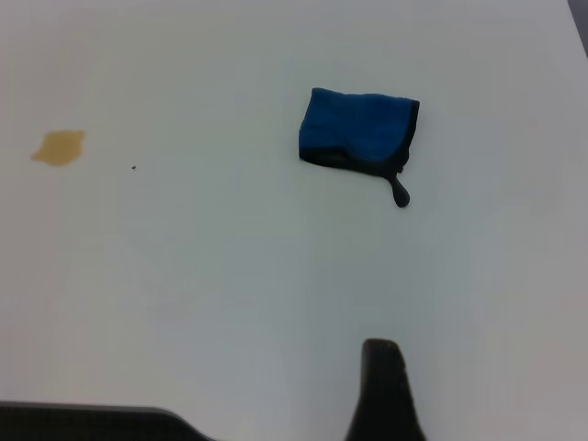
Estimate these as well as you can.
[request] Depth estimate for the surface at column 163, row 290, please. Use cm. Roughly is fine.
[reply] 52
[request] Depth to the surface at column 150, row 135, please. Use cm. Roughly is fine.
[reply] 61
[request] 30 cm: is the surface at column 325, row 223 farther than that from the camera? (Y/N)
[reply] Y
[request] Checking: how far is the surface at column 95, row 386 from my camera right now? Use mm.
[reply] 470
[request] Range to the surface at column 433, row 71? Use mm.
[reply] 668
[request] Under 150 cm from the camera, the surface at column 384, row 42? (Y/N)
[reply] Y
